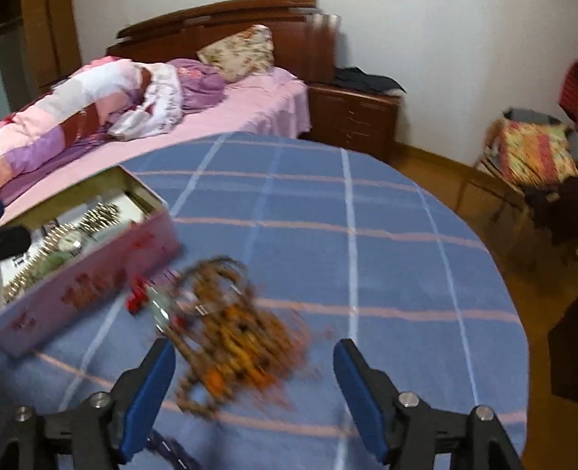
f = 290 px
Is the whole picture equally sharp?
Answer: No, parts of it look soft, including the far right side of the room.
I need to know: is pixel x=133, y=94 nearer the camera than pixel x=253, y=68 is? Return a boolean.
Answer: true
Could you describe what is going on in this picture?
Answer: A gripper with dark jaws reaches over a table covered in a blue plaid cloth, where a tangled pile of jewelry-like pieces sits near an open box. Behind it are a bed with pink bedding and a dark wooden headboard, a wooden bedside cabinet and a chair with a patterned cushion.
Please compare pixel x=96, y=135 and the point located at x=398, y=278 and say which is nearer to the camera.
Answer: the point located at x=398, y=278
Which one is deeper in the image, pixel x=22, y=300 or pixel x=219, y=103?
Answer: pixel x=219, y=103
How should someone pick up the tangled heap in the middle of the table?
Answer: Gently, without pulling on the strands
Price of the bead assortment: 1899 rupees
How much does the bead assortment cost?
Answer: 1899 rupees
